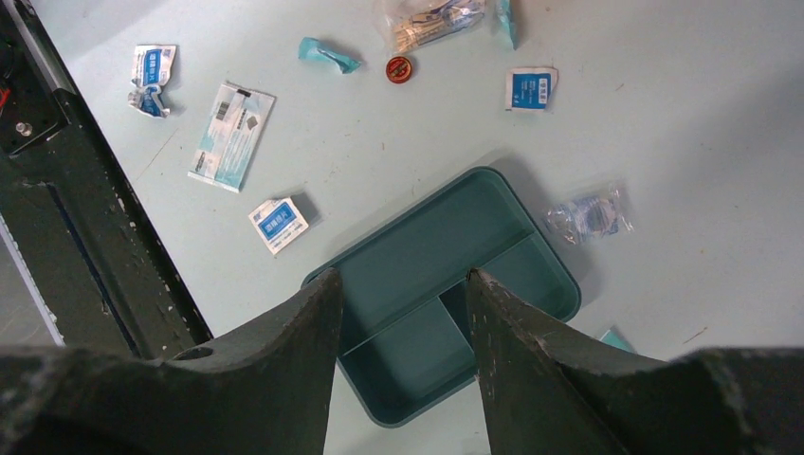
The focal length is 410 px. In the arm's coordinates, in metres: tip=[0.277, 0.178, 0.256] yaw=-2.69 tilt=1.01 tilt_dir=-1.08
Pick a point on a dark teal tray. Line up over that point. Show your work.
Dark teal tray: at (406, 357)
Spot straight below the gripper: (422, 278)
Offset right in the image ≈ -0.016 m
Offset up in the image ≈ -0.074 m
Image right, in the arm's axes = (cos(yaw), sin(yaw)) = (cos(-2.69), sin(-2.69)) = (-0.900, -0.436)
Image up, in the arm's axes = (-sin(yaw), cos(yaw)) = (0.436, -0.900)
Move = offset right · image right + offset up · image up = -0.016 · (-0.900, -0.436) + (-0.074) · (0.436, -0.900) = (-0.018, 0.074) m
Target = tip + move = (0.277, 0.178) + (-0.018, 0.074) = (0.259, 0.252) m
Length of the move = √((-0.018)² + 0.074²) = 0.076 m
Lined up before the move (within 0.02 m)? 0.076 ≥ 0.02, so no
